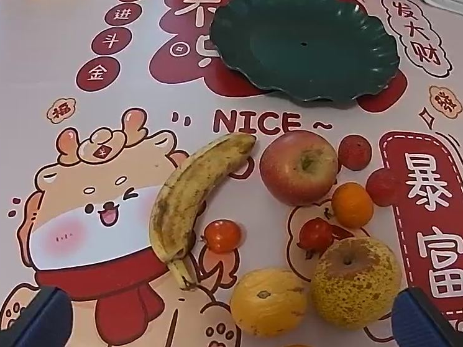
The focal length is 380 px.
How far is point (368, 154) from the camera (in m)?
0.34
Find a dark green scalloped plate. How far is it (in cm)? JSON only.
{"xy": [304, 47], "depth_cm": 44.2}
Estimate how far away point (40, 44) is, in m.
0.46
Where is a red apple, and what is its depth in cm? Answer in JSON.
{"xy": [297, 167], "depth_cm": 29.4}
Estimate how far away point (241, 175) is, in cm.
34.9
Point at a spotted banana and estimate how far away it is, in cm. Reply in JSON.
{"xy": [192, 195], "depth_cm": 30.3}
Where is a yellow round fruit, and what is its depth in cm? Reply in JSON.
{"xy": [269, 302], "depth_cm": 23.9}
